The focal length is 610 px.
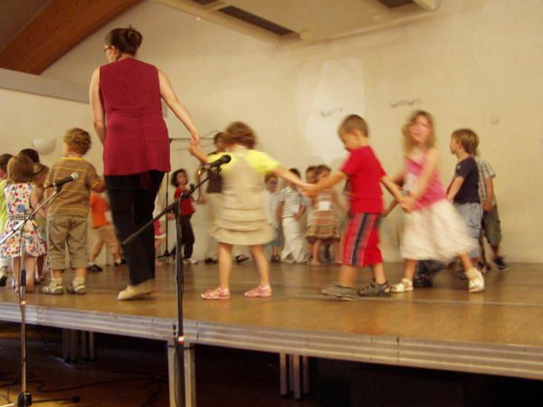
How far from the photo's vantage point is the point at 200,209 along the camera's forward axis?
11195mm

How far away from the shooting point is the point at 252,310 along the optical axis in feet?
11.4

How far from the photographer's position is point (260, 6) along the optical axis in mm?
7844

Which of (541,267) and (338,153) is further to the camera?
(338,153)

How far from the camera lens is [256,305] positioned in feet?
12.3

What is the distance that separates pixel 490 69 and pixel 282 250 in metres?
3.90

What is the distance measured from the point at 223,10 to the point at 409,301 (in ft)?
18.6

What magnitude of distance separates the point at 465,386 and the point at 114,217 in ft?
7.66

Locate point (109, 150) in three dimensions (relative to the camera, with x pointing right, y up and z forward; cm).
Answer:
(-101, 33, 383)

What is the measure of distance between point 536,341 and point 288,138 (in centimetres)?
770

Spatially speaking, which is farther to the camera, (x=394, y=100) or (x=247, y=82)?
(x=247, y=82)

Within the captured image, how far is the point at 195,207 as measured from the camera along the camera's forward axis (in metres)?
11.1

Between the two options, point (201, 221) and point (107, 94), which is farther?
point (201, 221)

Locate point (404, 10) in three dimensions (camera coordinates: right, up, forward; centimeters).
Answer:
(186, 269, 856)

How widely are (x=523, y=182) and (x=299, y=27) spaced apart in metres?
3.72

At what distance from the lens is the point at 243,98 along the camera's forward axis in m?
10.4

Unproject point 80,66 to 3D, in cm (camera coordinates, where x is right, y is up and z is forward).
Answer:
(-386, 278, 1245)

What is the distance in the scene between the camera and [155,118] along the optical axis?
391 centimetres

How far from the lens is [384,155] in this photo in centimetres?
890

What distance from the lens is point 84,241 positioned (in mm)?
4895

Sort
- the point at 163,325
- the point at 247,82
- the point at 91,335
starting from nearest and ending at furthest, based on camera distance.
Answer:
the point at 163,325, the point at 91,335, the point at 247,82

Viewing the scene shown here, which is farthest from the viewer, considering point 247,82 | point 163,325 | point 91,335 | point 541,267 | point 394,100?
point 247,82

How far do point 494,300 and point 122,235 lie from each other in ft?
7.78
